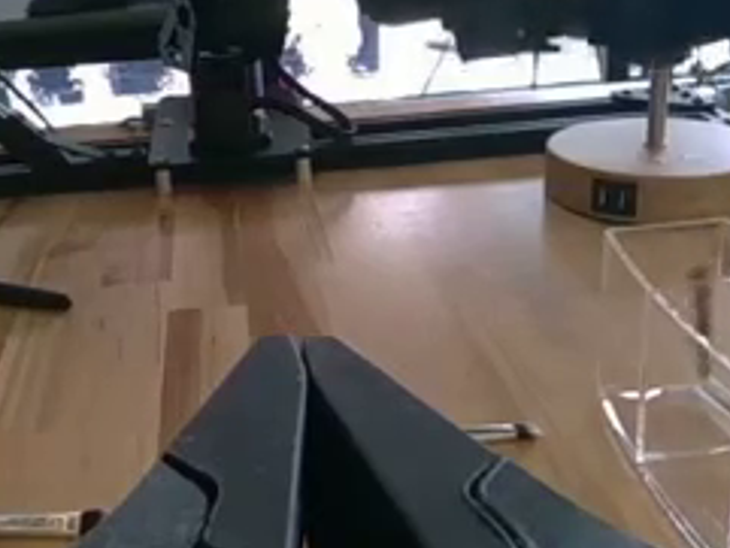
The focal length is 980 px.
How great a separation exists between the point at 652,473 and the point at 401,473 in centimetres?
35.8

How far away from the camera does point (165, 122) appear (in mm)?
771

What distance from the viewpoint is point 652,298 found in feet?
1.767

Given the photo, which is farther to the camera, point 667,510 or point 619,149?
point 619,149

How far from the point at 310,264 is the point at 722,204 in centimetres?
25.6

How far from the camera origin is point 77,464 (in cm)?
41.5

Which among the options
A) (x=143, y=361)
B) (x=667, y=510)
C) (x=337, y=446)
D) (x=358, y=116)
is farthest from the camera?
(x=358, y=116)

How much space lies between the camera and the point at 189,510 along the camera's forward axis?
67 millimetres

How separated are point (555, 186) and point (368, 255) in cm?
14.9

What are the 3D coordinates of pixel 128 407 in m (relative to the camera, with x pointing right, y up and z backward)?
(-0.111, -0.062, -0.454)

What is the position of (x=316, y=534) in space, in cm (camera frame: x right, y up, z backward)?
(-0.5, -2.4, -9.3)

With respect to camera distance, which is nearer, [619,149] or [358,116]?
[619,149]

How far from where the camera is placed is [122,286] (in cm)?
57.6

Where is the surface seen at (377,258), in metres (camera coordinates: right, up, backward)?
(0.005, 0.010, -0.607)

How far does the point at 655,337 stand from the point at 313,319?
170 mm

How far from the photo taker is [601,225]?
2.113 feet

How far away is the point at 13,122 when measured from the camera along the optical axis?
2.326 feet

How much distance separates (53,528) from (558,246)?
35.6 cm

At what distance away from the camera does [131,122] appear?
0.831m

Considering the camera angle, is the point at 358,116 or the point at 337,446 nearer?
the point at 337,446

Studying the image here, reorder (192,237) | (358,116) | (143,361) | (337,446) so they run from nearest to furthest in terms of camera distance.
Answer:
(337,446) → (143,361) → (192,237) → (358,116)

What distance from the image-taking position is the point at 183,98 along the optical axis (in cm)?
81.8
